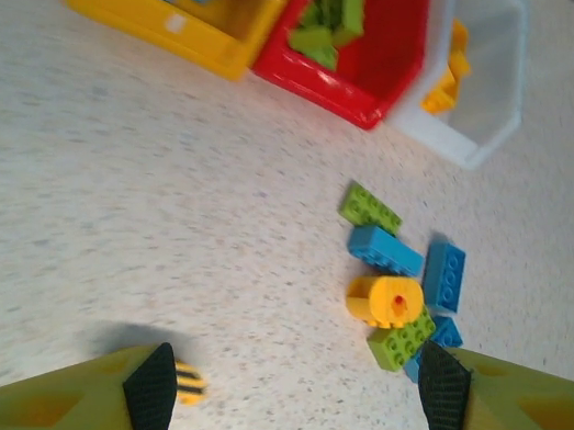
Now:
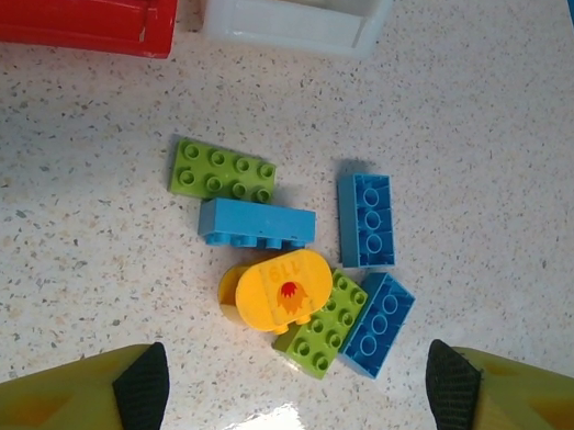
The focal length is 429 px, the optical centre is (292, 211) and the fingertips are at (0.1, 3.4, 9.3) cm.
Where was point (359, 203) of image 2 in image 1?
[446, 264]
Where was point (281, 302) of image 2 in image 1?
[393, 306]
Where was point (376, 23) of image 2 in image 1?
[485, 152]
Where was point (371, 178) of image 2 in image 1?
[455, 250]
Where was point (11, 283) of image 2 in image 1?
[245, 234]
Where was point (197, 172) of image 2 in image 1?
[361, 206]
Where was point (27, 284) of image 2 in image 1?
[253, 239]
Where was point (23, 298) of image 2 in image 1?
[248, 246]
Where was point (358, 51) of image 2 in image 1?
[468, 165]
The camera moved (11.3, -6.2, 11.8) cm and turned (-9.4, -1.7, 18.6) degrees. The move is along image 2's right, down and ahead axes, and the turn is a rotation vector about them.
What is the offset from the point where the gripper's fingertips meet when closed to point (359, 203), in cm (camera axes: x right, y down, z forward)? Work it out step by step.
Match in image 1: (446, 264)
Lens distortion: small
Corrected for the turn = (446, 264) rotated by (9.4, 1.7, -18.6) degrees = (458, 140)
Shift in x = 458 − 359 = 99 px
Pixels from centre = 458 − 292 = 166 px
Depth = (focal length × move right − pixels from centre × move ahead) ÷ shift = (429 × 11.3 − 166 × 11.8) ÷ 99 = (4847.7 − 1958.8) ÷ 99 = 2888.9 ÷ 99 = 29.2 cm
Right of the camera = (x − centre x) × depth ÷ focal length = (359 − 292) × 29.2 ÷ 429 = 4.6 cm
Down from the camera = (y − centre y) × depth ÷ focal length = (203 − 211) × 29.2 ÷ 429 = -0.5 cm
From the fingertips = (right, down, depth) − fingertips = (4.6, -0.5, 29.2) − (0.1, 3.4, 9.3) = (4.5, -3.9, 19.9) cm
Is that point where the fingertips would close? no
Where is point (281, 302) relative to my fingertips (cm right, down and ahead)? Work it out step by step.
Match in image 1: (393, 306)
Lens distortion: small
Corrected for the turn = (393, 306) rotated by (9.4, 1.7, -18.6) degrees = (418, 197)
Shift in x = 418 − 281 = 137 px
Pixels from centre = 418 − 292 = 126 px
Depth = (focal length × move right − pixels from centre × move ahead) ÷ shift = (429 × 11.3 − 126 × 11.8) ÷ 137 = (4847.7 − 1486.8) ÷ 137 = 3360.9 ÷ 137 = 24.5 cm
Right of the camera = (x − centre x) × depth ÷ focal length = (281 − 292) × 24.5 ÷ 429 = -0.6 cm
Down from the camera = (y − centre y) × depth ÷ focal length = (302 − 211) × 24.5 ÷ 429 = 5.2 cm
From the fingertips = (right, down, depth) − fingertips = (-0.6, 5.2, 24.5) − (0.1, 3.4, 9.3) = (-0.7, 1.8, 15.2) cm
Is that point where the fingertips would close? no
